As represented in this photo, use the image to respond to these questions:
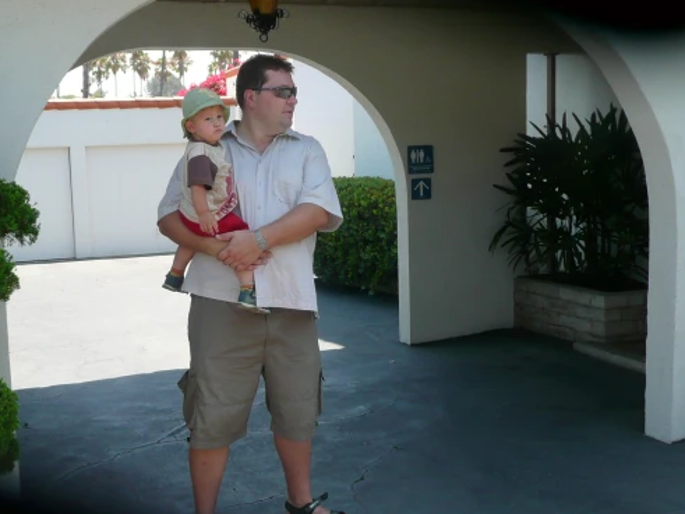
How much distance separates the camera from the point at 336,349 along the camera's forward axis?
782 centimetres

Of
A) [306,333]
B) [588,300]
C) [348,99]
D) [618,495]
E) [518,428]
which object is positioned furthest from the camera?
[348,99]

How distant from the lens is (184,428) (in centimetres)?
546

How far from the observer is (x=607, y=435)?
17.2 ft

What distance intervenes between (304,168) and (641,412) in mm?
3040

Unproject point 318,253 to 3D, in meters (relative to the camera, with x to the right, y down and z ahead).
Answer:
(-0.29, -0.04, 11.72)

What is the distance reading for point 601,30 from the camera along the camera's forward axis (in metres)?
4.86

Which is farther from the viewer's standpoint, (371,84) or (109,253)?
(109,253)

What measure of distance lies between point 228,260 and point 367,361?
159 inches

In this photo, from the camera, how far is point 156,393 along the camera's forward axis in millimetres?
6358

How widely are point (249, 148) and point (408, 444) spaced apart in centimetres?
221

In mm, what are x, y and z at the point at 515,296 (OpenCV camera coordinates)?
(1472, 340, 8300)

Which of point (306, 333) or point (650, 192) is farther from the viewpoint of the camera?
point (650, 192)

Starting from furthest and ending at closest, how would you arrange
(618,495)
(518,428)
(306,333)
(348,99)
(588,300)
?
(348,99) → (588,300) → (518,428) → (618,495) → (306,333)

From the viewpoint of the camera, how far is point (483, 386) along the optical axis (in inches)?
251

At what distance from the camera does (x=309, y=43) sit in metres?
7.34

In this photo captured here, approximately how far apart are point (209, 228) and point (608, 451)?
8.70 ft

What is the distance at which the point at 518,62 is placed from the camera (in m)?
7.99

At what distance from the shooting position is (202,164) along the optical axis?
3.28 meters

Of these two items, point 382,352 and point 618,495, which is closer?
point 618,495

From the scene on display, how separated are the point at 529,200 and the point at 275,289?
4.60 meters

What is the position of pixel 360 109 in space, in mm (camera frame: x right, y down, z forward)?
(264, -2190, 14306)

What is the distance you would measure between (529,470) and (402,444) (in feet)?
2.40
